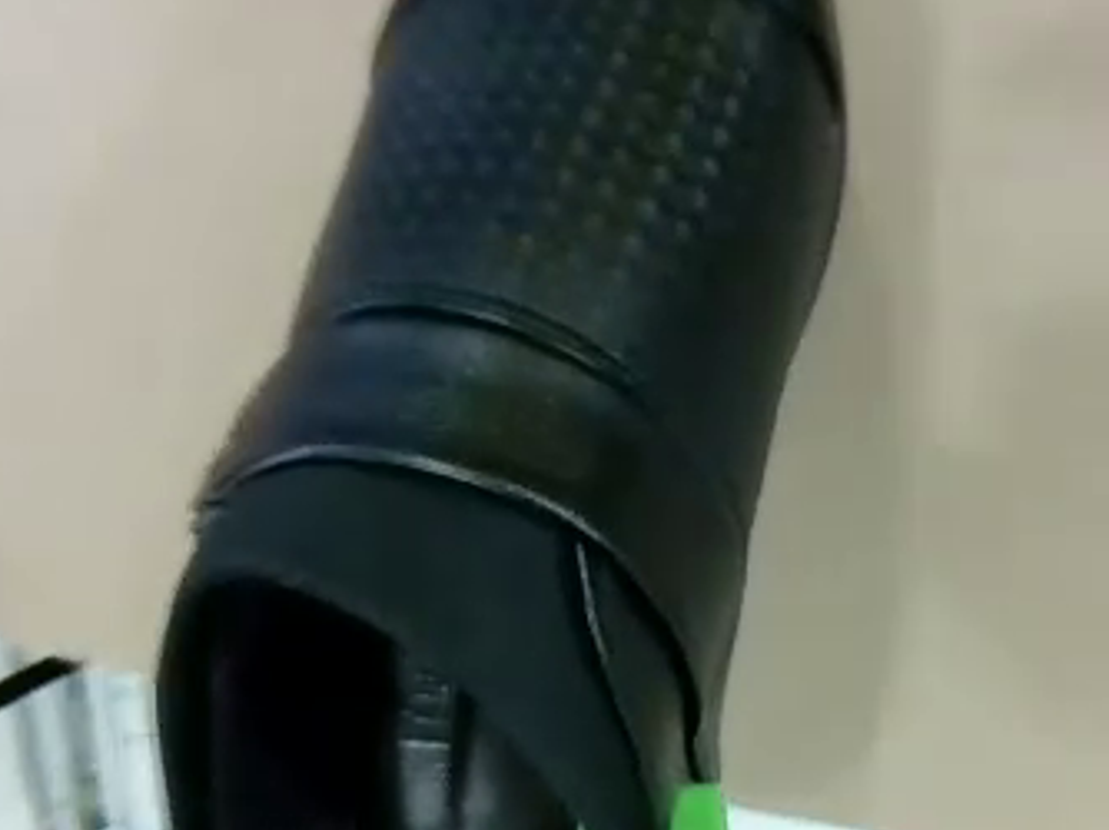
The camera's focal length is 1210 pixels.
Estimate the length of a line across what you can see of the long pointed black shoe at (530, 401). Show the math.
Physical span ≈ 6.8 cm
Endpoints: (286, 346), (765, 454)
Apparent span = sqrt((765 - 286)^2 + (454 - 346)^2) = 491 px
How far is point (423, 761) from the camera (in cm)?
16.9
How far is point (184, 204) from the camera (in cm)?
35.6
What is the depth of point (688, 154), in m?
0.163
